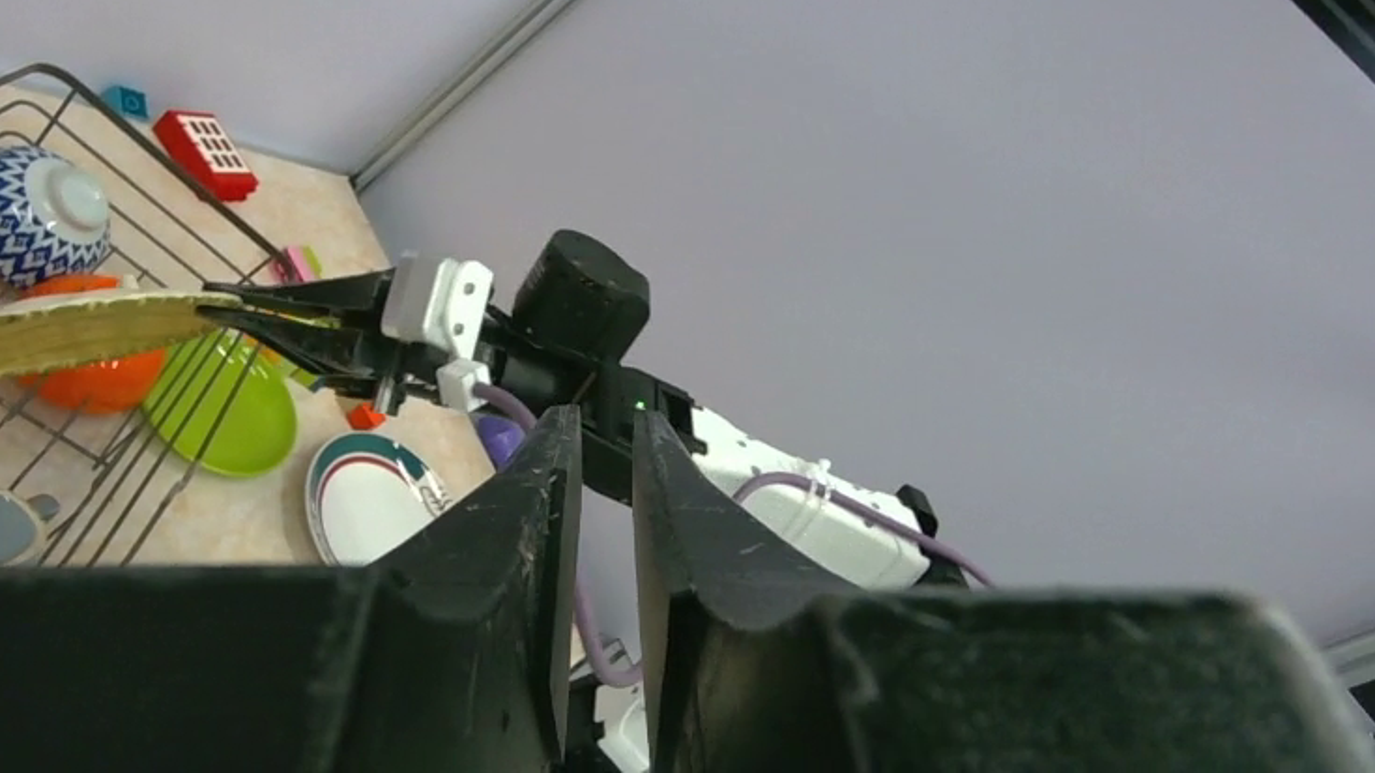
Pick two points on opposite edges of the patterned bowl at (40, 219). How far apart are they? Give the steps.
Actual size ≈ 9.8 cm
Opposite edges: (19, 286), (66, 162)
Apparent size = sqrt((66 - 19)^2 + (286 - 162)^2) = 133 px
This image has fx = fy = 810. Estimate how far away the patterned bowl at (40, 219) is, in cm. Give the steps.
Depth = focal length * actual size / apparent size = 810 * 9.8 / 133 = 59.7 cm
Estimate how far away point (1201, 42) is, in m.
0.750
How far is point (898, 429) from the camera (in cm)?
85.7
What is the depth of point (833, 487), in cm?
51.9
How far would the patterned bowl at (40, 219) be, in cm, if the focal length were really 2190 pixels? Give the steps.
Depth = focal length * actual size / apparent size = 2190 * 9.8 / 133 = 161.4 cm
